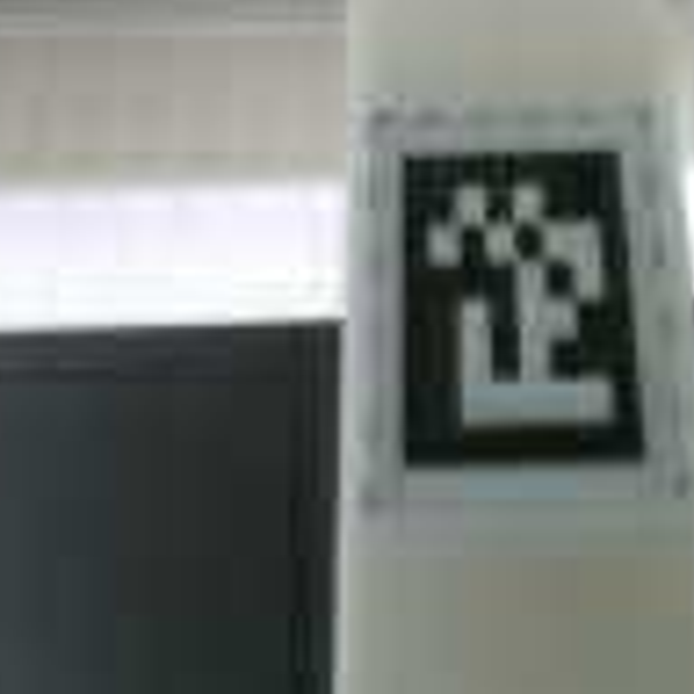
**Estimate the camera's range to pixel <386, 18>.**
Approximately 105 mm.

**the depth at pixel <32, 668>?**
Approximately 328 mm.

**Distance from camera to pixel <126, 278> minus distance to pixel <466, 553>: what is it?**
Approximately 129 mm.

**Find the depth of pixel <603, 553>.**
Approximately 84 mm.

**whats closer to the camera pixel <632, 133> or pixel <148, 589>**
Pixel <632, 133>.

**dist pixel <32, 668> to pixel <603, 553>?**
Approximately 269 mm.

